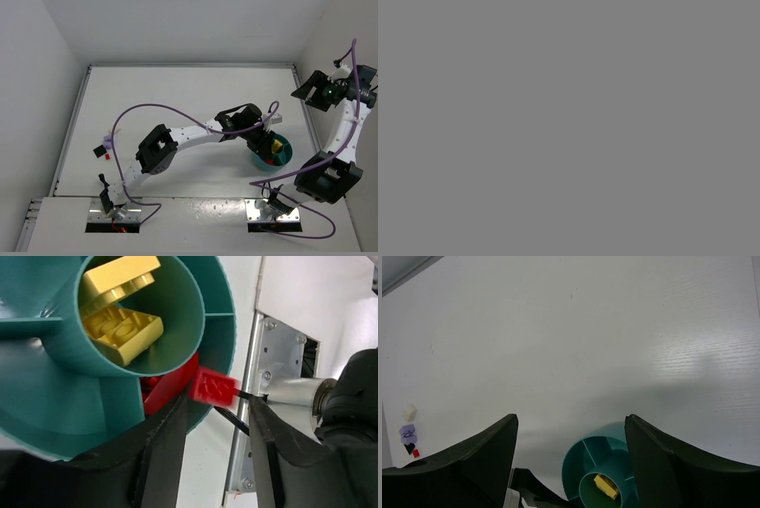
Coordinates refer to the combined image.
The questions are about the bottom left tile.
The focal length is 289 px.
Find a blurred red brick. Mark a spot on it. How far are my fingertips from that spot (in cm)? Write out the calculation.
Where the fingertips would meet: pixel (216, 401), depth ~ 14.9 cm
Blurred red brick: pixel (216, 387), depth ~ 16.5 cm
Forward = object depth - fingertip depth = 16.5 - 14.9 = 1.6 cm
Right of the fingertips ~ -0.1 cm
Down from the fingertips ~ -0.6 cm
Straight-line distance = sqrt(forward**2 + right**2 + down**2) = sqrt(1.6**2 + (-0.1)**2 + (-0.6)**2) = 1.7 cm
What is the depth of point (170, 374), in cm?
19.9
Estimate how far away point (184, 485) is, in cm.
27.3
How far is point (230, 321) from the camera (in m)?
0.197
